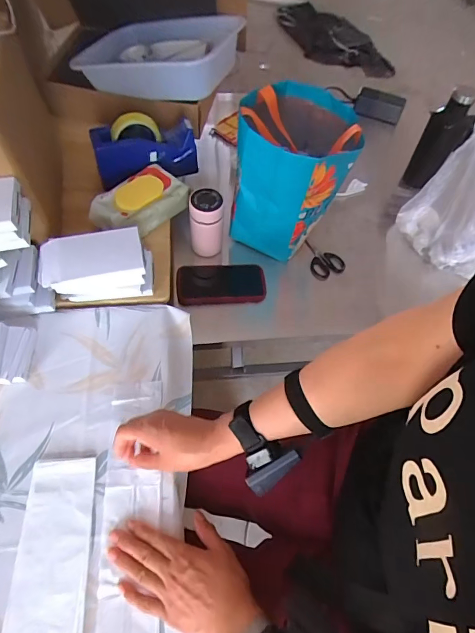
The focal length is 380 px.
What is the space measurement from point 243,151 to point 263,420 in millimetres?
470

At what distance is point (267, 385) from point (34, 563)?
2.520 feet

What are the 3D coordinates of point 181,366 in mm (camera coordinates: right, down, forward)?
(-92, 83, 624)

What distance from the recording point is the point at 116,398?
1.894 feet

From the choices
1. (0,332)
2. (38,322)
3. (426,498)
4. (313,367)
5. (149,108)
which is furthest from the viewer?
(149,108)

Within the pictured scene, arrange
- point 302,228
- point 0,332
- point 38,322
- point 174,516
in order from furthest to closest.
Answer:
point 302,228, point 38,322, point 0,332, point 174,516

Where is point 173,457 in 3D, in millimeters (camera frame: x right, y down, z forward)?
(-75, 166, 450)

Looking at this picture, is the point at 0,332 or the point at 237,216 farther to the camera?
the point at 237,216

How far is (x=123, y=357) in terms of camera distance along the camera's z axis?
612mm

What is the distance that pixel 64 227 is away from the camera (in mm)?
745

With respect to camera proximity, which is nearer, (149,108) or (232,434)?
(232,434)

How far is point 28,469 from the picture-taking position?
524 mm

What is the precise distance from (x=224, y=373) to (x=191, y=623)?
554mm

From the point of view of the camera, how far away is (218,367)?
0.920 meters

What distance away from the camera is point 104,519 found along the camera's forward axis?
495 millimetres

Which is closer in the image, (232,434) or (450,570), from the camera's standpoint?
(450,570)

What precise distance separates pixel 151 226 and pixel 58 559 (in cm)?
54.2

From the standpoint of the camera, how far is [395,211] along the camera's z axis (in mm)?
906

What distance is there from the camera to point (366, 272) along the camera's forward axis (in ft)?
2.592

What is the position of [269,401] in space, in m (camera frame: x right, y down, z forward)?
(0.037, 0.098, 0.439)

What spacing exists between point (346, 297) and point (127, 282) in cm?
43.2

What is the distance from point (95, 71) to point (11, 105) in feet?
0.908

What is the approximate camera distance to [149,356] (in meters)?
0.616
